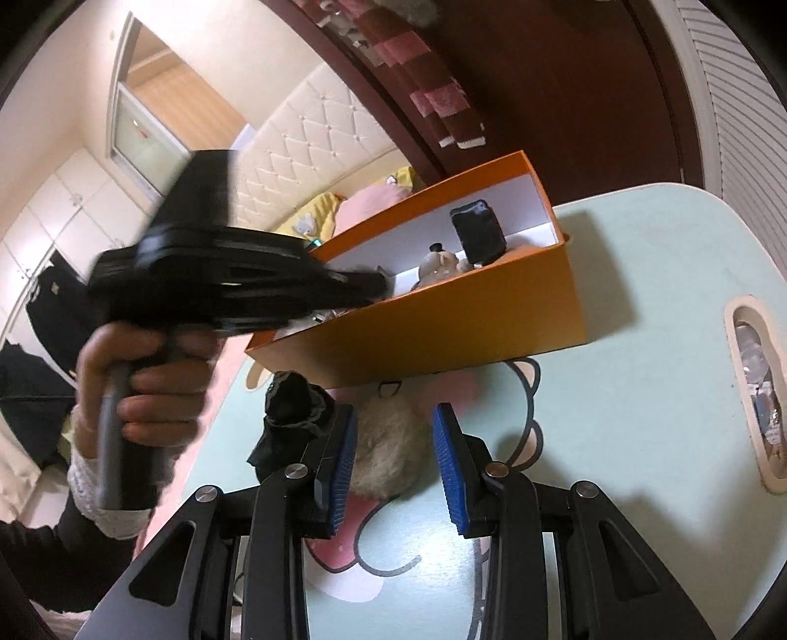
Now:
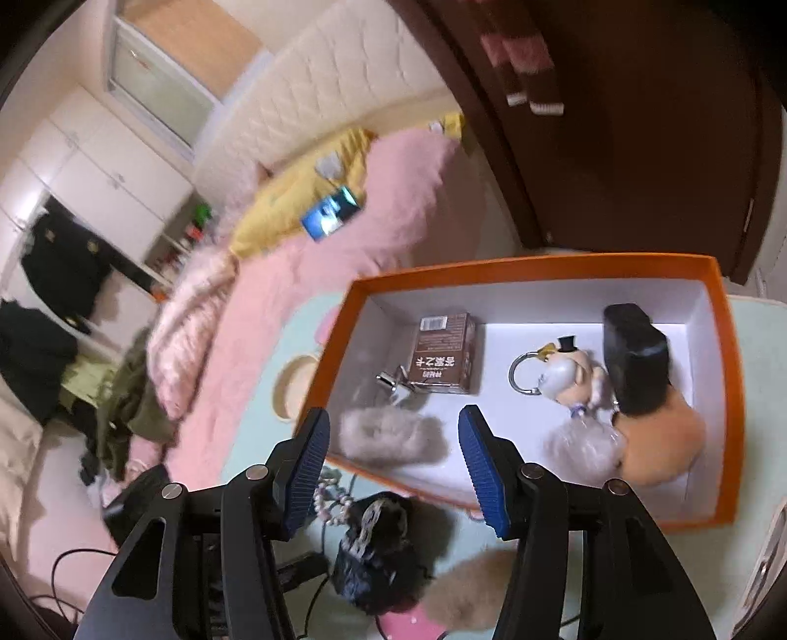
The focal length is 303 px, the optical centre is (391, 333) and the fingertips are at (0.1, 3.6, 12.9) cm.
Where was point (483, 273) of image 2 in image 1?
[382, 223]
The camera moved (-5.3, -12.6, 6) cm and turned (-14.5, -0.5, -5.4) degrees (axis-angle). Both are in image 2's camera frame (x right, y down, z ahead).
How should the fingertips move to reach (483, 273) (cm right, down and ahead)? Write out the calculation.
Match in image 1: (382, 223)
Lens distortion: small
With the camera's turn undone = (382, 223) rotated by (14.5, 0.5, 5.4) degrees = (399, 125)
Parallax in y = 125 − 273 = -148 px
Pixels from centre = 125 − 333 = -208 px
Depth = (focal length × move down − pixels from centre × move ahead) / parallax = (303 × (-12.6) − (-208) × 6) / (-148) = (-3817.8 − (-1248)) / (-148) = -2569.8 / (-148) = 17.4 cm
Right of the camera ≈ 5.5 cm
Down from the camera ≈ -3.6 cm
Offset = (right, down, depth) − fingertips = (5.5, -3.6, 17.4) − (0.1, 3.6, 12.9) = (5.4, -7.2, 4.5) cm
Is that point where the fingertips would close? no
